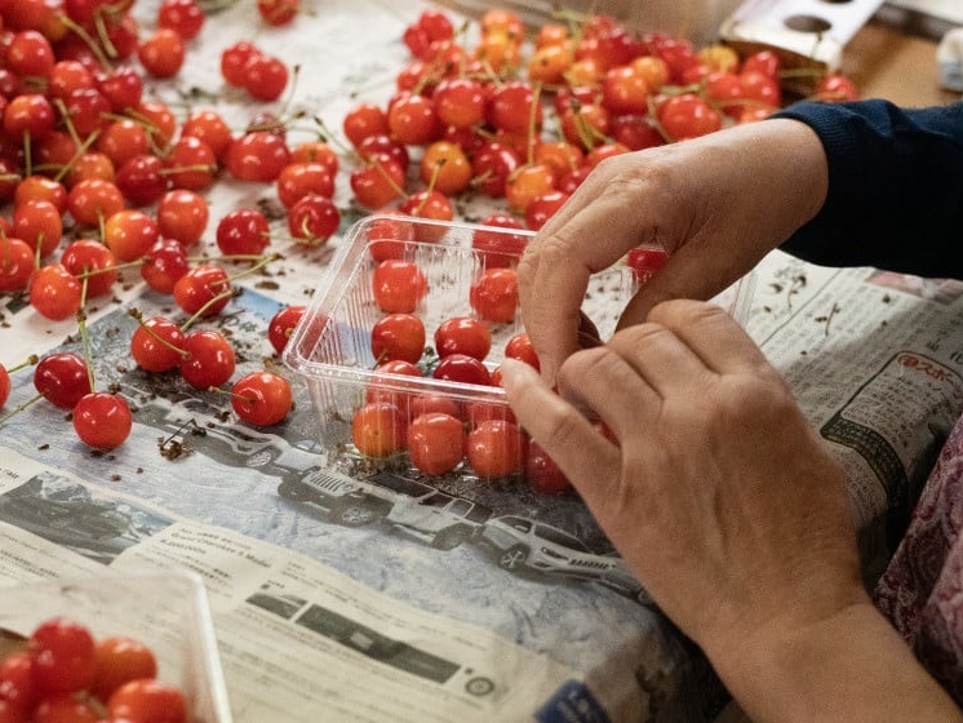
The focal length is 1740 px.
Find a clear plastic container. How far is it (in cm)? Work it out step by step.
Position in the image: (446, 300)
Endpoints: (287, 362), (748, 280)
Size in pixels = sqrt((748 - 287)^2 + (362 - 280)^2) = 468 px
Actual size: about 17.0 cm
Depth = focal length * actual size / size in pixels = 1740 * 17.0 / 468 = 63.2 cm
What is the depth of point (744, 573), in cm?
49.1
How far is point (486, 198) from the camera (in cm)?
75.6
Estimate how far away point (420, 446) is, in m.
0.57
